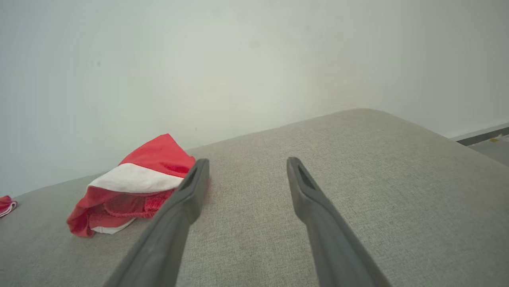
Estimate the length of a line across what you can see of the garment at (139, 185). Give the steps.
True size ≈ 18.8 cm
Opposite edges: (75, 234), (185, 152)
Size in pixels = √((185 - 75)² + (234 - 152)²) = 137 px
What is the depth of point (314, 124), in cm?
44.1
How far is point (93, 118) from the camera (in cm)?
57.2
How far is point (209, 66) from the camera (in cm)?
54.5
